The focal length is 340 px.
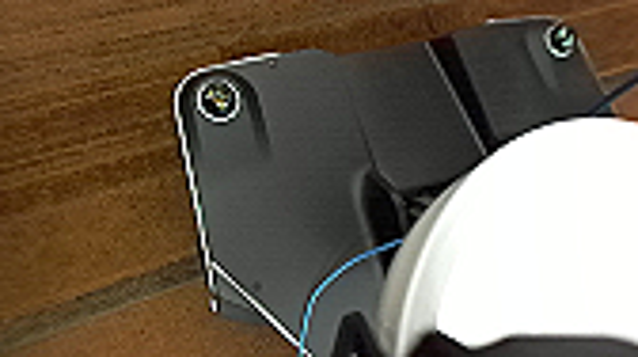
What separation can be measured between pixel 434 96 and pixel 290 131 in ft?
0.80

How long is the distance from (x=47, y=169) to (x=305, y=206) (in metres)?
0.55

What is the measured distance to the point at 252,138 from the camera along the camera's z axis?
17.02 inches

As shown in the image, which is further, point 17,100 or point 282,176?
point 17,100

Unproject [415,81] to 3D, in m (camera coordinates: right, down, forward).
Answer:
(0.151, -0.152, 0.539)

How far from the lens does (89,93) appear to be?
0.68 meters

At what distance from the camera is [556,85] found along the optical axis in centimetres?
53.6

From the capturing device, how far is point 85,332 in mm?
620

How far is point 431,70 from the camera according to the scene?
55.0cm

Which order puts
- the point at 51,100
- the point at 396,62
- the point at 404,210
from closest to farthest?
the point at 404,210 < the point at 396,62 < the point at 51,100

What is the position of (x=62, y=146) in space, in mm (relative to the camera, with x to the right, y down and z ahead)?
(-490, -62, 658)

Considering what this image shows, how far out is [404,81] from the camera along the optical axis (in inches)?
21.09

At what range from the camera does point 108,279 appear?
2.097 ft

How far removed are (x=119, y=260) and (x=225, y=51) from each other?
0.47m

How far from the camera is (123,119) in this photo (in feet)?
2.23

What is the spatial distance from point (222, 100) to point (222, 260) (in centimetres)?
19.3

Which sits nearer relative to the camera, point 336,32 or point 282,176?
point 282,176

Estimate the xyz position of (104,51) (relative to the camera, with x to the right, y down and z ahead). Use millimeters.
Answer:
(-431, -256, 691)

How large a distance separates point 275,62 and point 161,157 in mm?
353

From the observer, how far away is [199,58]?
2.348ft

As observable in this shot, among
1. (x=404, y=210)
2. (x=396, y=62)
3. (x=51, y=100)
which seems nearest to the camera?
(x=404, y=210)

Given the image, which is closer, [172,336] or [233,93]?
[233,93]

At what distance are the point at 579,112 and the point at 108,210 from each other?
2.729 feet
